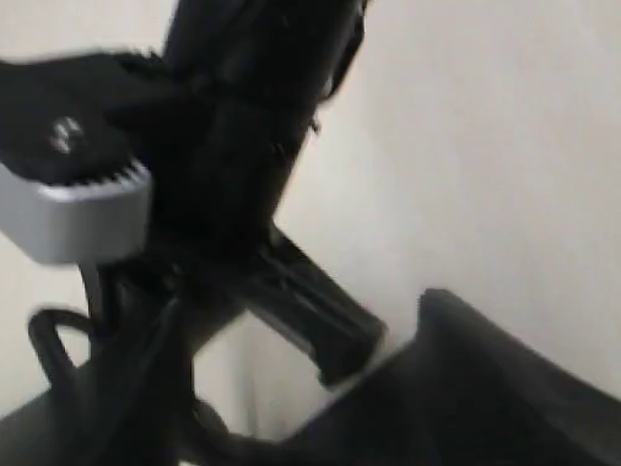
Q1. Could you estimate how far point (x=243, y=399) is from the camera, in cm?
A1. 34.9cm

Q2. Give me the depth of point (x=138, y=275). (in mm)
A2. 187mm

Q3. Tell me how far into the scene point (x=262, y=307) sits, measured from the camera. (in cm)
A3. 19.2cm

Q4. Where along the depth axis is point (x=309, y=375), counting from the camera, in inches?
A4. 13.6in

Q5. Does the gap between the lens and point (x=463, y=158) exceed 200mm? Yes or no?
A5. yes

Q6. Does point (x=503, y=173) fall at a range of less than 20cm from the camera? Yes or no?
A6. no

